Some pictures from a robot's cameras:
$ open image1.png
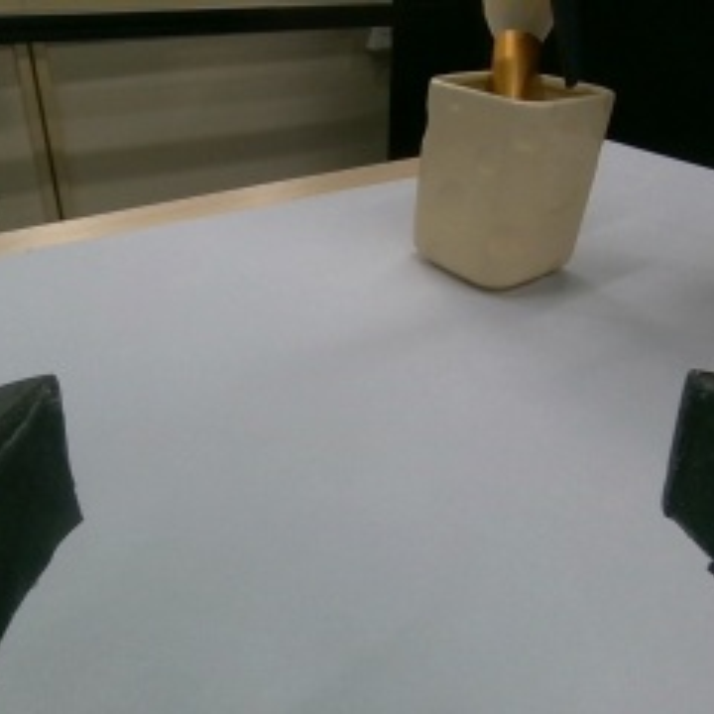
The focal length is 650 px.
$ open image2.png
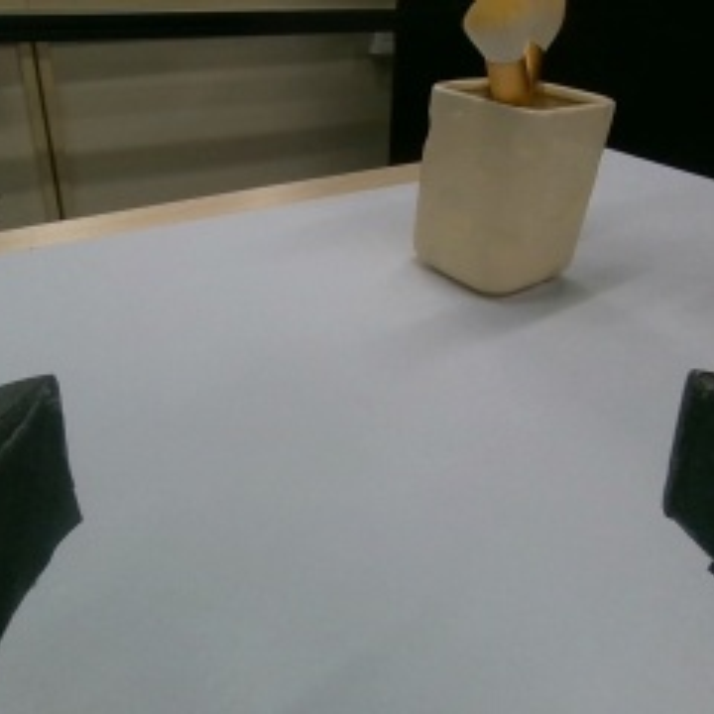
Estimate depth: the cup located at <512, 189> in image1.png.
Roughly 34 centimetres.
